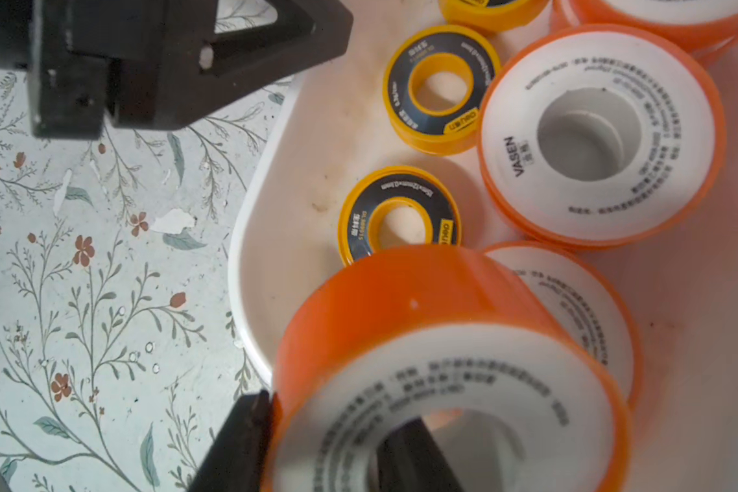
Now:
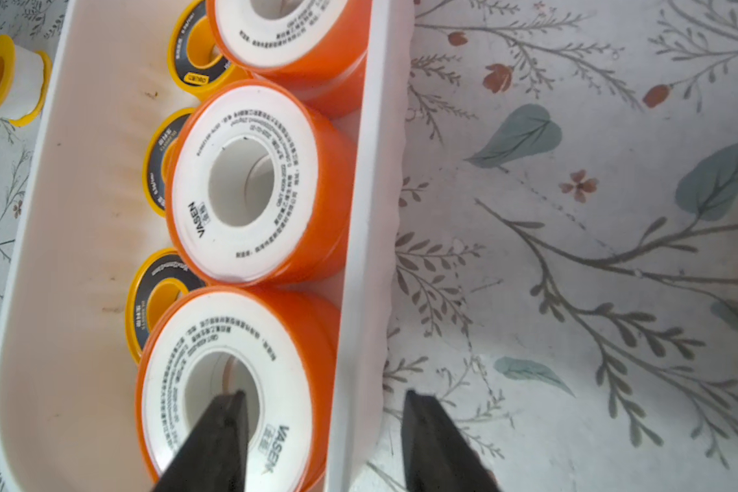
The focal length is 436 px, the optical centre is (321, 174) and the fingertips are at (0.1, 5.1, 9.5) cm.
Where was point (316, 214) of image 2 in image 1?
[692, 199]
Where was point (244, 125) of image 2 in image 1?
[604, 74]
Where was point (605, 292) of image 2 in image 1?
out of view
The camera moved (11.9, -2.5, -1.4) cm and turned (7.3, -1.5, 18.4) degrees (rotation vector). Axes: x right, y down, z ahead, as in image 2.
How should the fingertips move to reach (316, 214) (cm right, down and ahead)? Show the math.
Same point in image 1: (692, 199)
Lens distortion: small
Corrected for the turn = (692, 199) rotated by (-7.3, 1.5, -18.4) degrees = (709, 132)
Disparity in x = 709 − 316 = 393 px
Pixels from centre = 709 − 321 = 388 px
Depth = (focal length × move right − pixels from centre × move ahead) ÷ disparity = (436 × 11.9 − 388 × (-1.4)) ÷ 393 = (5188.4 − (-543.2)) ÷ 393 = 5731.6 ÷ 393 = 14.6 cm
Right of the camera = (x − centre x) × depth ÷ focal length = (316 − 321) × 14.6 ÷ 436 = -0.2 cm
Down from the camera = (y − centre y) × depth ÷ focal length = (214 − 174) × 14.6 ÷ 436 = 1.3 cm
Offset = (right, down, depth) − fingertips = (-0.2, 1.3, 14.6) − (0.1, 5.1, 9.5) = (-0.3, -3.8, 5.1) cm
Would closing now pinch that exact spot? no
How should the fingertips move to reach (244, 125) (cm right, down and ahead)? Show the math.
Same point in image 1: (604, 74)
Lens distortion: small
Corrected for the turn = (604, 74) rotated by (-7.3, 1.5, -18.4) degrees = (574, 45)
Disparity in x = 574 − 244 = 330 px
Pixels from centre = 574 − 321 = 253 px
Depth = (focal length × move right − pixels from centre × move ahead) ÷ disparity = (436 × 11.9 − 253 × (-1.4)) ÷ 330 = (5188.4 − (-354.2)) ÷ 330 = 5542.6 ÷ 330 = 16.8 cm
Right of the camera = (x − centre x) × depth ÷ focal length = (244 − 321) × 16.8 ÷ 436 = -3.0 cm
Down from the camera = (y − centre y) × depth ÷ focal length = (125 − 174) × 16.8 ÷ 436 = -1.9 cm
Offset = (right, down, depth) − fingertips = (-3.0, -1.9, 16.8) − (0.1, 5.1, 9.5) = (-3.1, -7.0, 7.3) cm
Would closing now pinch that exact spot? no
